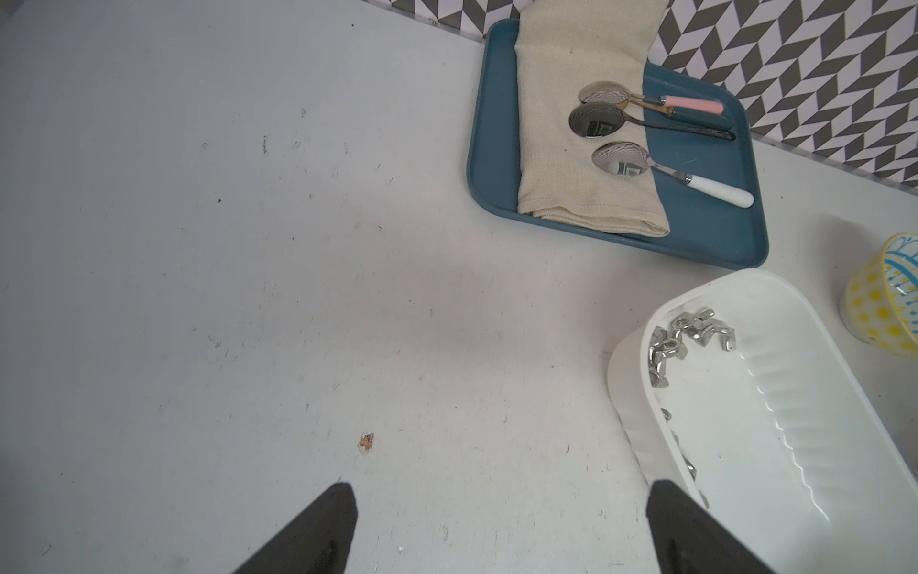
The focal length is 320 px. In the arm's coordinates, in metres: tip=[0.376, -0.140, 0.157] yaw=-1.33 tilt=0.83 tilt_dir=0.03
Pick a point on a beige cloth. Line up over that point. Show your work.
Beige cloth: at (584, 40)
Where the gripper would land: (430, 445)
Error right in the picture ≈ 0.141 m
Error up in the picture ≈ 0.361 m
Picture right, in the arm's axes = (cos(yaw), sin(yaw)) = (cos(-1.33), sin(-1.33)) = (0.238, -0.971)
Picture up, in the arm's axes = (-sin(yaw), cos(yaw)) = (0.971, 0.238)
Move = error right × picture right + error up × picture up = 0.141 × (0.238, -0.971) + 0.361 × (0.971, 0.238) = (0.384, -0.051) m
Goal = tip + move = (0.376, -0.140) + (0.384, -0.051) = (0.760, -0.191) m
Distance to move = √(0.384² + (-0.051)²) = 0.387 m
Lined up already (within 0.02 m)? 0.387 ≥ 0.02, so no
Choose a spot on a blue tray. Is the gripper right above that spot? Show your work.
Blue tray: at (718, 234)
Where the gripper would land: (430, 445)
Error right in the picture ≈ 0.290 m
Error up in the picture ≈ 0.184 m
Picture right, in the arm's axes = (cos(yaw), sin(yaw)) = (cos(-1.33), sin(-1.33)) = (0.238, -0.971)
Picture up, in the arm's axes = (-sin(yaw), cos(yaw)) = (0.971, 0.238)
Move = error right × picture right + error up × picture up = 0.290 × (0.238, -0.971) + 0.184 × (0.971, 0.238) = (0.248, -0.238) m
Goal = tip + move = (0.376, -0.140) + (0.248, -0.238) = (0.624, -0.378) m
Distance to move = √(0.248² + (-0.238)²) = 0.344 m
Lined up (within 0.02 m)? 0.344 ≥ 0.02, so no
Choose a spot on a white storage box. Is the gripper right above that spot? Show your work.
White storage box: at (804, 479)
Where the gripper would land: (430, 445)
Error right in the picture ≈ 0.315 m
Error up in the picture ≈ -0.031 m
Picture right, in the arm's axes = (cos(yaw), sin(yaw)) = (cos(-1.33), sin(-1.33)) = (0.238, -0.971)
Picture up, in the arm's axes = (-sin(yaw), cos(yaw)) = (0.971, 0.238)
Move = error right × picture right + error up × picture up = 0.315 × (0.238, -0.971) + (-0.031) × (0.971, 0.238) = (0.045, -0.313) m
Goal = tip + move = (0.376, -0.140) + (0.045, -0.313) = (0.421, -0.453) m
Distance to move = √(0.045² + (-0.313)²) = 0.316 m
Lined up (within 0.02 m)? 0.316 ≥ 0.02, so no
